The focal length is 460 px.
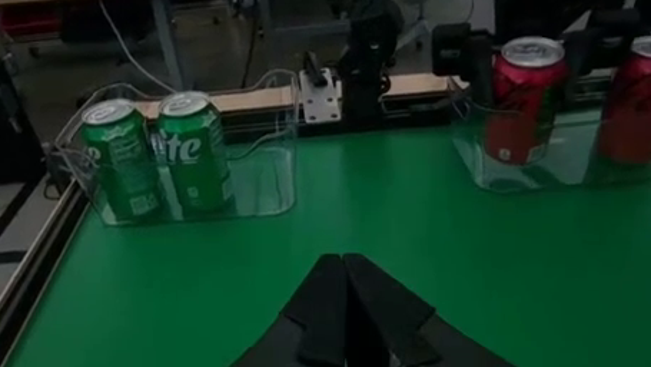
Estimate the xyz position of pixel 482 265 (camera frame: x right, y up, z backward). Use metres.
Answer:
(0.146, -0.077, -0.440)

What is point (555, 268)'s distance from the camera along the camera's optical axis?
0.433 meters

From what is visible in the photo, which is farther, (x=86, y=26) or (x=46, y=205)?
(x=86, y=26)

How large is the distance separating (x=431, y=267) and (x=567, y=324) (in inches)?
4.64

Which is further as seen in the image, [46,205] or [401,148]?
[46,205]

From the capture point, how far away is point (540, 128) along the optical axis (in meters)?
0.494

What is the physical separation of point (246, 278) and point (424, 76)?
469 millimetres

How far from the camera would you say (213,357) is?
14.51 inches

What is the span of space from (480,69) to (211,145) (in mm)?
288

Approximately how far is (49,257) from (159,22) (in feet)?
7.206

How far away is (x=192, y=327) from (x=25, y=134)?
2225mm

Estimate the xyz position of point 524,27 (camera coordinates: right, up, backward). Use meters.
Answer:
(0.204, 0.160, -0.495)

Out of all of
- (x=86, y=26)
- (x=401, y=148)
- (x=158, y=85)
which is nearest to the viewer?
(x=401, y=148)

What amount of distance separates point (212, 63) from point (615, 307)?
3.186 meters

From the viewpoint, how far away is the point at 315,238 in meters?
0.483

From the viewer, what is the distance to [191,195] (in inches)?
19.53

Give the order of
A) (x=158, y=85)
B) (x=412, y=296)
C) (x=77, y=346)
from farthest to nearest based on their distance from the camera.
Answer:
(x=158, y=85) → (x=77, y=346) → (x=412, y=296)

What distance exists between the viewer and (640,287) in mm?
412

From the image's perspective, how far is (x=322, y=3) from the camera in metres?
2.891

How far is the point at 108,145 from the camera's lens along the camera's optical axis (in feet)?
1.483

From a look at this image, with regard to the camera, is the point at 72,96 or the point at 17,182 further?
the point at 72,96

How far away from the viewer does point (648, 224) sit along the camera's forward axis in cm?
47.6

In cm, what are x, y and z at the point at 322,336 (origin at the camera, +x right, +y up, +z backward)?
(-0.1, -2.2, -6.7)
